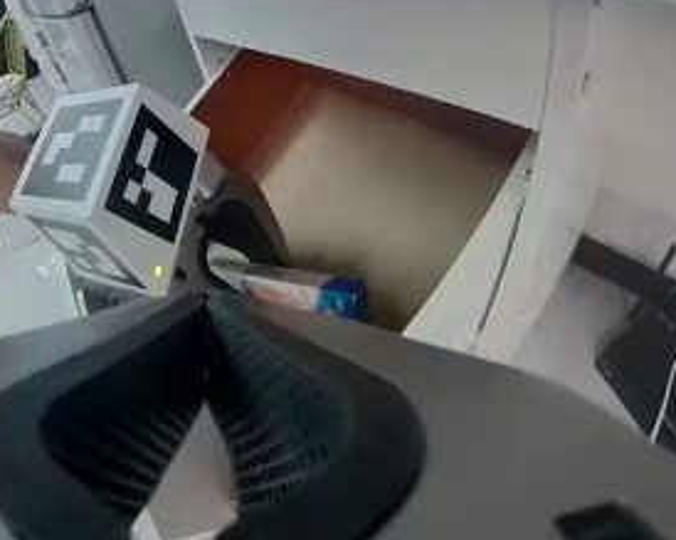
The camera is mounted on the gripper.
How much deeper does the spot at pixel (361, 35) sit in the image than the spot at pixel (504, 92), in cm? 2.5
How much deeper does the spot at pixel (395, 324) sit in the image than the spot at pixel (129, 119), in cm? 17.3
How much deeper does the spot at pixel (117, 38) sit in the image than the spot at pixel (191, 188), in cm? 30.9
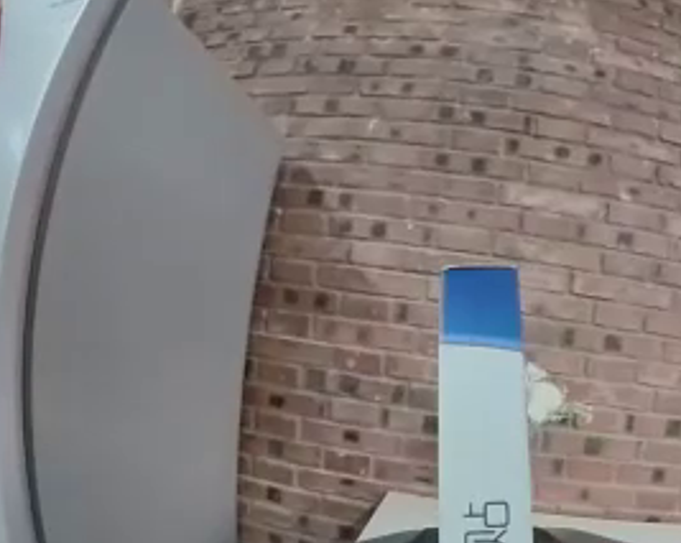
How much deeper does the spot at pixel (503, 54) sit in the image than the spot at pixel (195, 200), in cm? 18.8
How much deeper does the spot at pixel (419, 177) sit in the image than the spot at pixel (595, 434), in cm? 23.0
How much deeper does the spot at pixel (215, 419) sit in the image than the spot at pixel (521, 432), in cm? 69.4
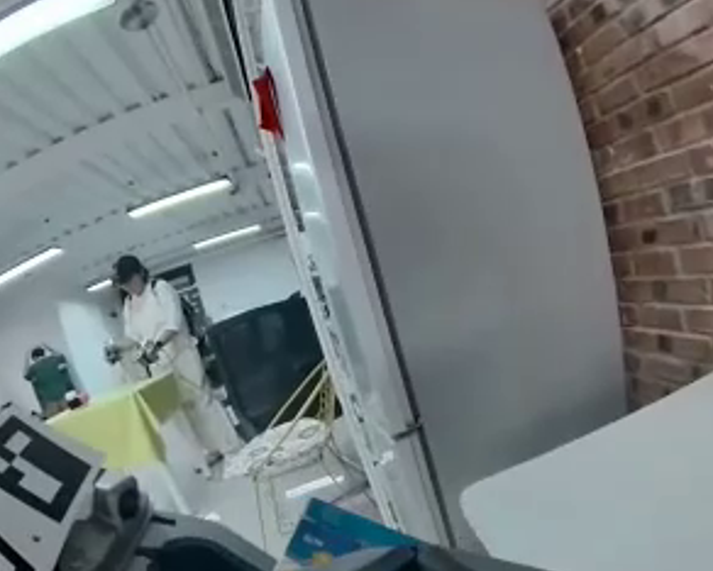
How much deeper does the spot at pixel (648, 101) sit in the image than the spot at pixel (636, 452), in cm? 32.7
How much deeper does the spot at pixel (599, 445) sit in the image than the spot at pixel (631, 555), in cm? 12.8
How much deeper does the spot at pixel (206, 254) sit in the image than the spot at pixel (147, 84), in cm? 229.9
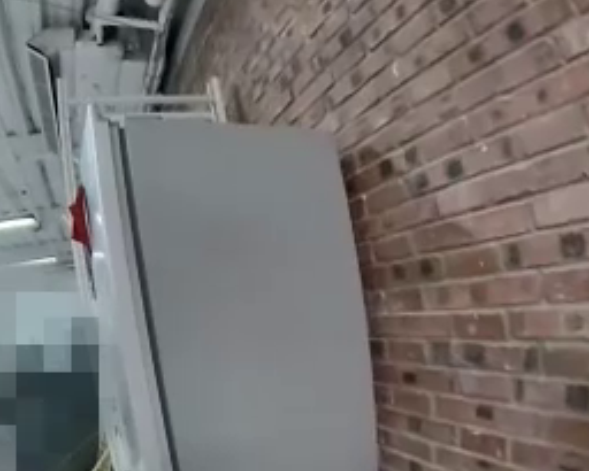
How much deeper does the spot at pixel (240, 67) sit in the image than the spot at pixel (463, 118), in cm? 72.4
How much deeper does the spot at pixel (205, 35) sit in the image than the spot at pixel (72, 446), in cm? 54.7
